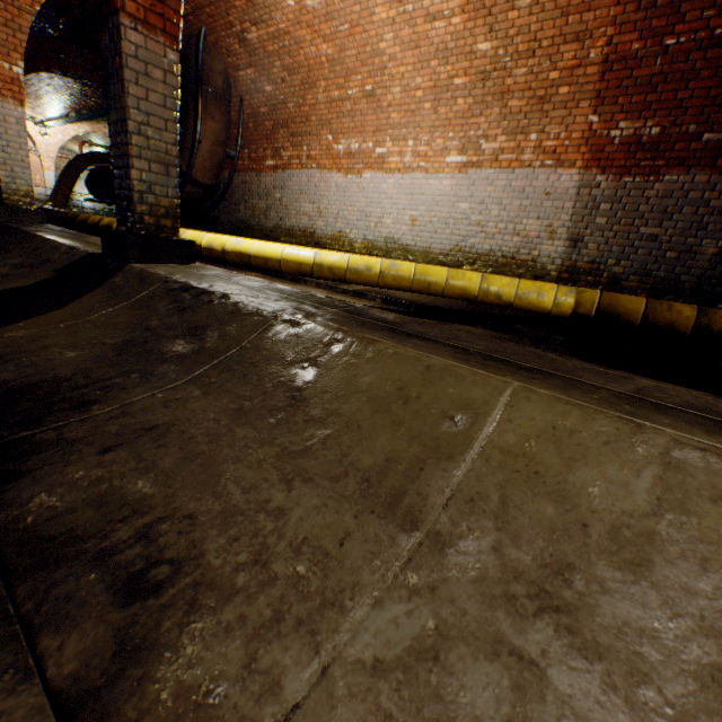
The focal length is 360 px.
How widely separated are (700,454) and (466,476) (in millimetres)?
643

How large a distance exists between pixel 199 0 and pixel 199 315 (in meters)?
8.04

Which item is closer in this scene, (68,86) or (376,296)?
(376,296)

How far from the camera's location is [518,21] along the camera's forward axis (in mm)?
4984

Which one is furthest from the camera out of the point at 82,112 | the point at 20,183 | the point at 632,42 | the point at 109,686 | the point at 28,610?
the point at 82,112

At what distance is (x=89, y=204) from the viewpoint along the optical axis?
3059 centimetres

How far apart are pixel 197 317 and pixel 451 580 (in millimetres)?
1930

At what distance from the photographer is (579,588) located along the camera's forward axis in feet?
2.69

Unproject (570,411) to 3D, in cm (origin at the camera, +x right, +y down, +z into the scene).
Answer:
(69, 17, 119)

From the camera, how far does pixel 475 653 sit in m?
0.71

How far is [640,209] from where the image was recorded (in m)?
4.95

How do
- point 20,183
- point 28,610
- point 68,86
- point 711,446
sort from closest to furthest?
point 28,610 < point 711,446 < point 20,183 < point 68,86

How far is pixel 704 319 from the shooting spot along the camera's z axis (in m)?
3.95

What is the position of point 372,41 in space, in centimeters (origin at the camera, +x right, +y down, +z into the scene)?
(20, -549, 620)

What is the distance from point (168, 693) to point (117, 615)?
8.0 inches

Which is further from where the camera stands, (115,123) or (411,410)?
(115,123)

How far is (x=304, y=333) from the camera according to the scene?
1.82m

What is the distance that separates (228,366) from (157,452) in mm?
581

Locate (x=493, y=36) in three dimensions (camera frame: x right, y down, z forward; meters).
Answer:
(1.93, -4.71, 5.25)

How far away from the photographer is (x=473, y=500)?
102 centimetres

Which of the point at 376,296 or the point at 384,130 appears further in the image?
the point at 384,130

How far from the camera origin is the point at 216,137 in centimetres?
868

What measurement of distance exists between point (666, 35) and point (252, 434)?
6521 millimetres
